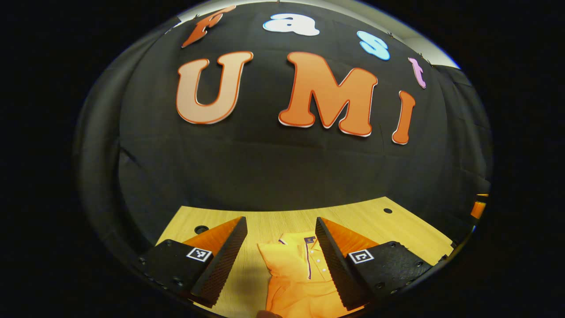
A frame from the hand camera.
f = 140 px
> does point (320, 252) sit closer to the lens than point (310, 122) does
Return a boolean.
true
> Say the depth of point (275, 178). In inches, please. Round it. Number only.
20
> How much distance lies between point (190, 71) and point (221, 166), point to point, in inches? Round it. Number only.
17
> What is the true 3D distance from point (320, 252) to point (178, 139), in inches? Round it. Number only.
24
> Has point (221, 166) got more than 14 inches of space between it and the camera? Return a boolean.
true
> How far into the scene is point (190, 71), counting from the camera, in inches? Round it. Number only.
12
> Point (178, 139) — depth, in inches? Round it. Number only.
16
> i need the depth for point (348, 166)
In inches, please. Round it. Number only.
21
